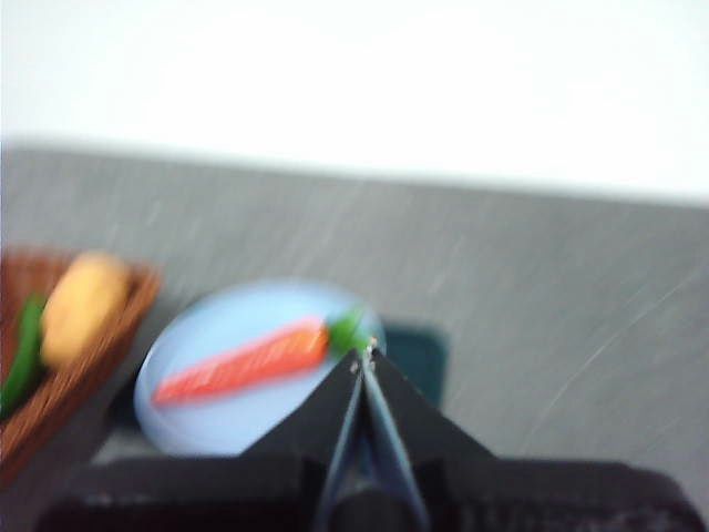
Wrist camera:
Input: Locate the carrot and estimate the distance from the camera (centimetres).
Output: (245, 359), 41.9 cm
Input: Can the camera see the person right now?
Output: No.
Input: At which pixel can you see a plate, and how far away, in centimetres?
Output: (223, 334), 48.0 cm
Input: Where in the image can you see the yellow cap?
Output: I don't see the yellow cap anywhere in the frame.
